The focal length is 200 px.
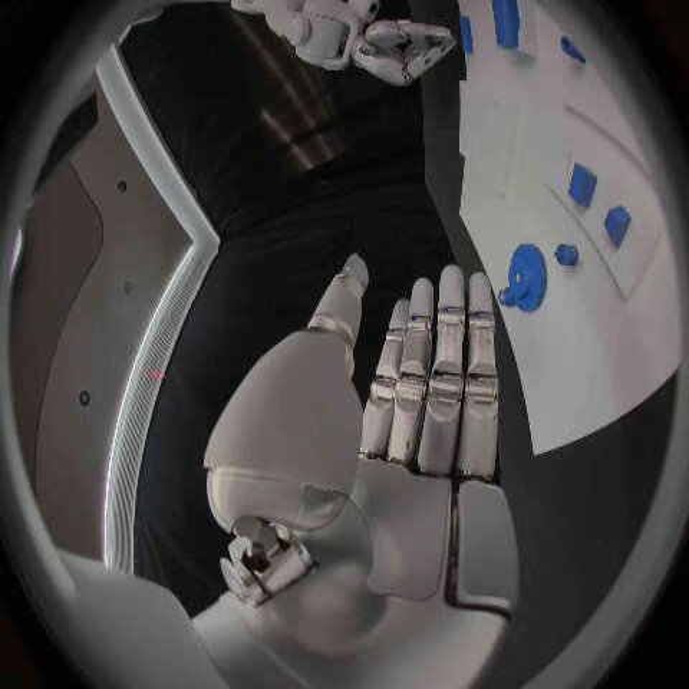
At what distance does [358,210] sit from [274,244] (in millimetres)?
630

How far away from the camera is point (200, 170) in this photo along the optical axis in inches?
45.60

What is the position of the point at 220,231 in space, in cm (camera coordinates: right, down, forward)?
(-129.0, -93.1, 162.5)

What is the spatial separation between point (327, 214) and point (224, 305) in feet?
2.94

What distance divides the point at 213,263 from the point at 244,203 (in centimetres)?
55.2

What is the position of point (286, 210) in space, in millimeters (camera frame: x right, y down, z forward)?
(-494, -899, 1429)

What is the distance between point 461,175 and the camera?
10.98 inches

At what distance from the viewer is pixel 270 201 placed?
54.38 inches

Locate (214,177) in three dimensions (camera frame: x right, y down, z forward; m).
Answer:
(-1.141, -1.169, 1.218)

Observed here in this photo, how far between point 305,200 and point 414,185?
2.734 feet

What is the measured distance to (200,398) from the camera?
962 mm

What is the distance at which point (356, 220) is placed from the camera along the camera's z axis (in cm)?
113.7

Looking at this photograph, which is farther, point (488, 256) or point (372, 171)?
point (372, 171)

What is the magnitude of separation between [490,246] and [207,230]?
85.02 inches

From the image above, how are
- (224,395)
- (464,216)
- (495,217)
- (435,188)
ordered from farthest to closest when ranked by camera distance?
1. (224,395)
2. (435,188)
3. (464,216)
4. (495,217)

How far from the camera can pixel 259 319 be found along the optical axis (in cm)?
104.5

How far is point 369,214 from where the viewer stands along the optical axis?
3.686 feet

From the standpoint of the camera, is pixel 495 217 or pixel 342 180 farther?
pixel 342 180

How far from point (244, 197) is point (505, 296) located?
6.099 ft

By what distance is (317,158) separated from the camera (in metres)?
1.11

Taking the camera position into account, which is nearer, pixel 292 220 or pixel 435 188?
pixel 435 188

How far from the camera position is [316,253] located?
1.12 metres

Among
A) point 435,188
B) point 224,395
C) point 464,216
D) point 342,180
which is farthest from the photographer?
point 342,180
